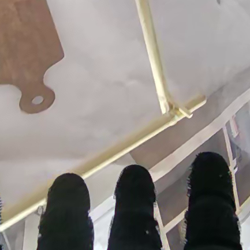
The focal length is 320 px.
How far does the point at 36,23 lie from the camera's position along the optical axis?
53.0 cm

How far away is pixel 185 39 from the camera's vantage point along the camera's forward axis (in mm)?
767

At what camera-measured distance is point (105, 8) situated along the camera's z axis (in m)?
0.607

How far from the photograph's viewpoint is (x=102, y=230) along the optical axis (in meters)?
0.641

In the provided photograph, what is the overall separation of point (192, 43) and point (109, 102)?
0.980 feet

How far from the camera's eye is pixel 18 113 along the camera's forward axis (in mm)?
529

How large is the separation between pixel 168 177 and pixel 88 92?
0.300 meters

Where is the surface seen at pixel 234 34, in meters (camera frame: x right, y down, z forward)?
(0.314, -0.261, 0.886)

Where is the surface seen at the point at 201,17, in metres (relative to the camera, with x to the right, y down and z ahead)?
(0.198, -0.278, 0.796)

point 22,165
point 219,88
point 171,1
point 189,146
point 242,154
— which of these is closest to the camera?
point 22,165

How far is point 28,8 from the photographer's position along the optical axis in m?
0.519

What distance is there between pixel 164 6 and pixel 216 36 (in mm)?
210

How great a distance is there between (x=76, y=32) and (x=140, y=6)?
10.51 inches

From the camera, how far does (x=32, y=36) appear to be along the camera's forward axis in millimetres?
529

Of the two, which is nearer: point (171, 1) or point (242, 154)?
point (171, 1)

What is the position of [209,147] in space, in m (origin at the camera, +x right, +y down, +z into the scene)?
(0.230, 0.058, 0.855)

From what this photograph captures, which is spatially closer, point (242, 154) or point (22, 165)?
point (22, 165)

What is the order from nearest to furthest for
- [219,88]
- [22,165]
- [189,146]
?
1. [22,165]
2. [189,146]
3. [219,88]

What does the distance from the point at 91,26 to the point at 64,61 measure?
3.55 inches

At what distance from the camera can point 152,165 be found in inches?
28.63

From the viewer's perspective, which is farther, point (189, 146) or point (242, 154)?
point (242, 154)

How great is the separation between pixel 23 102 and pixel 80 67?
12.4 centimetres

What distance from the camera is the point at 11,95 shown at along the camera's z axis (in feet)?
1.703
